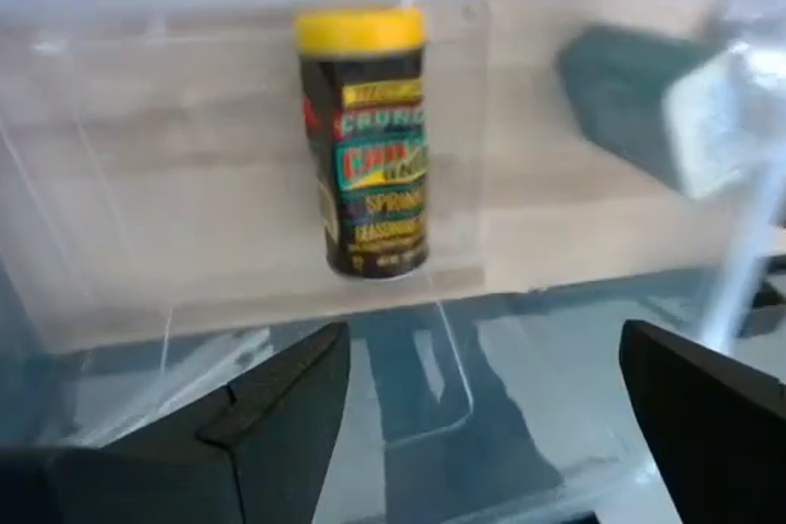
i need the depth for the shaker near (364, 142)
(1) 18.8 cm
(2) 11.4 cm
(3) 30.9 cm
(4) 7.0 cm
1
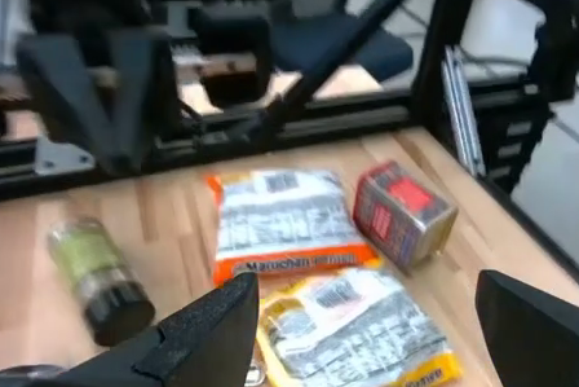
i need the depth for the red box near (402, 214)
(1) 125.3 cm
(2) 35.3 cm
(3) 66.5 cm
2
